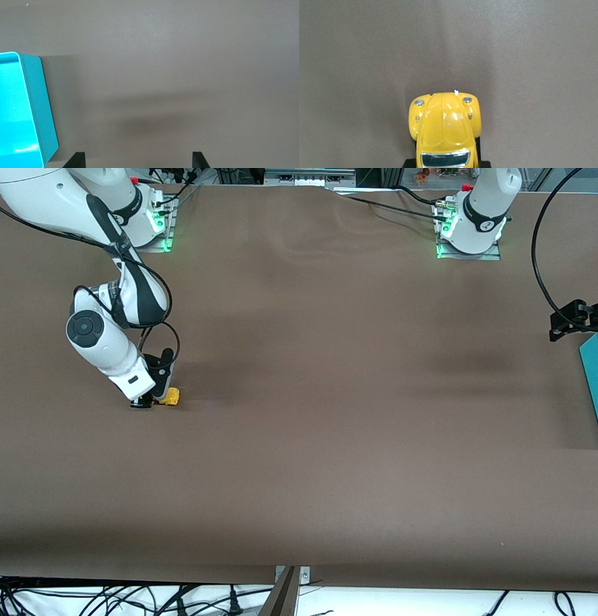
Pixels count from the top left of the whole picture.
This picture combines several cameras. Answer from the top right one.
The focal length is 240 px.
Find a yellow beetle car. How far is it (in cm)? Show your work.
Position in the image: (445, 166)
Edges: (417, 165), (478, 161)
Apparent size = √((478 − 417)² + (165 − 161)²) = 61 px
Actual size ≈ 3.7 cm
Distance = focal length × actual size / apparent size = 240 × 3.7 / 61 = 14.6 cm
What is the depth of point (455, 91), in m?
0.163
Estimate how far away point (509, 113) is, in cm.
17.3
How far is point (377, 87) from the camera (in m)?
0.167
